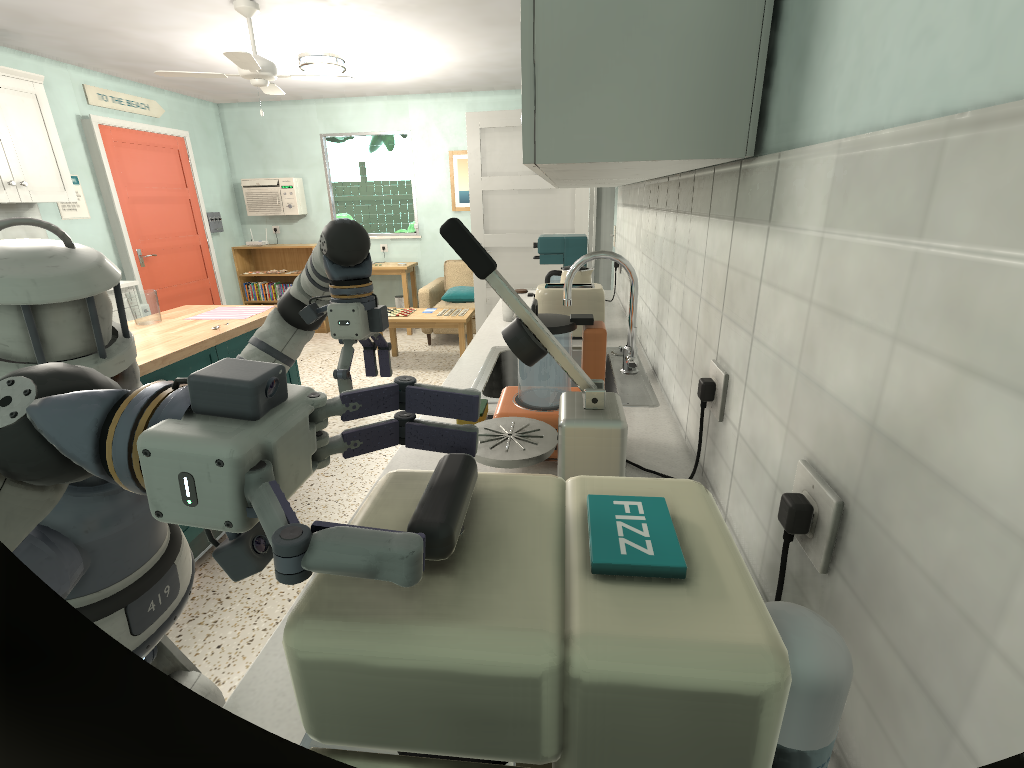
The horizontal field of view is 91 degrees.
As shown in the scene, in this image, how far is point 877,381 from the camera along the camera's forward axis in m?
0.42

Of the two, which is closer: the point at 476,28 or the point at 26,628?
the point at 26,628

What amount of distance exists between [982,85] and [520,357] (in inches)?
17.34

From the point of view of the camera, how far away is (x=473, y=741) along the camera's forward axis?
0.747ft

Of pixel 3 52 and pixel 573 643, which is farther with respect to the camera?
pixel 3 52

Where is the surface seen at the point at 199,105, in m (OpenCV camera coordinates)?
(-3.189, -2.842, 5.118)

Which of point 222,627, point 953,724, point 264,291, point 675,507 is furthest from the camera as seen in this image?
point 264,291

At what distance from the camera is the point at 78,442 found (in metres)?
0.25

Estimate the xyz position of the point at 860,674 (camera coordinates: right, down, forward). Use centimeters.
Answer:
(30.5, 25.4, 43.8)

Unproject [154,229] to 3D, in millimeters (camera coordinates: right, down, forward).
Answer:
(-3191, -1379, 4477)

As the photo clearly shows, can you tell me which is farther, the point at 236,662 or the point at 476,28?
the point at 476,28

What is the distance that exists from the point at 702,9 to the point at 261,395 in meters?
0.74

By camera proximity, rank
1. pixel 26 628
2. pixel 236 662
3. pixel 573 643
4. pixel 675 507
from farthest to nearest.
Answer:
pixel 236 662, pixel 675 507, pixel 573 643, pixel 26 628

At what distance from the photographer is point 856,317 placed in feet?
1.49

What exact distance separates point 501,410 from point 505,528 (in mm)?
714

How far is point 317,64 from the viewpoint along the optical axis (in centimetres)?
365.9

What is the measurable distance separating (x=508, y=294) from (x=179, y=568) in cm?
65.8

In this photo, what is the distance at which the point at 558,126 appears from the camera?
0.72 m

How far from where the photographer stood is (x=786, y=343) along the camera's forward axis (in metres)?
0.60

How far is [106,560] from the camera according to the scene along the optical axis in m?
0.64

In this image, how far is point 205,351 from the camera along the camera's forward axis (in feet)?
6.80

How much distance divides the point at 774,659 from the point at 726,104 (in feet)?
2.37

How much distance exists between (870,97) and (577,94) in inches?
14.86
